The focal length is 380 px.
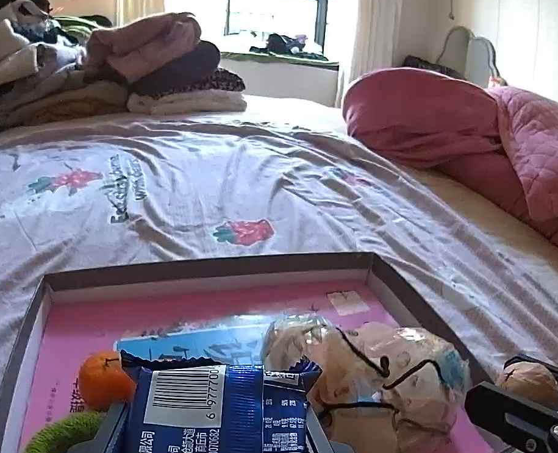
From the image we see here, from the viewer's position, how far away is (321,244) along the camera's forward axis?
42.6 centimetres

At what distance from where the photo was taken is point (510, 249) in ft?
1.75

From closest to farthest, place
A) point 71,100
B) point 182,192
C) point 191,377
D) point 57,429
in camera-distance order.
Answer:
point 191,377 → point 57,429 → point 182,192 → point 71,100

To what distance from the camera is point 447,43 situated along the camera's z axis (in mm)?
2885

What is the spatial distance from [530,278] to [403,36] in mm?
3157

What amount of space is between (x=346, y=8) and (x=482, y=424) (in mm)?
3380

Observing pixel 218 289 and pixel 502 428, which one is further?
pixel 218 289

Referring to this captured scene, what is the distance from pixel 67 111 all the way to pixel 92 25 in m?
0.84

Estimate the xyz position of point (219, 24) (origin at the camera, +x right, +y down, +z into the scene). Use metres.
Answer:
(-0.439, -1.869, 3.061)

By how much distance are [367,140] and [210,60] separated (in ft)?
1.95

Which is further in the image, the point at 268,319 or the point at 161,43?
the point at 161,43

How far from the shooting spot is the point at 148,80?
1.07m

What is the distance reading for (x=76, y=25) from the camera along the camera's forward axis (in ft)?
4.67

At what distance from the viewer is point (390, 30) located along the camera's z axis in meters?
2.74

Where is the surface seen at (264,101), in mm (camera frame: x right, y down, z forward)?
(-43, -504, 1456)

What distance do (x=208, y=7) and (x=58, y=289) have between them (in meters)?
3.41

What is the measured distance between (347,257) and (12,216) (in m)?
0.40

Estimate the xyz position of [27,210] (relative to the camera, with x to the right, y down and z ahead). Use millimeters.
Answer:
(-319, -37, 411)

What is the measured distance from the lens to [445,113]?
31.36 inches

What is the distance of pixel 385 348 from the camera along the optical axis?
6.48 inches

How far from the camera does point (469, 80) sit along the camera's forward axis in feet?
9.51

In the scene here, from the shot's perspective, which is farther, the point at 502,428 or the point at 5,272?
the point at 5,272

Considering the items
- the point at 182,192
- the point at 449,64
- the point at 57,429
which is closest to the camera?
the point at 57,429
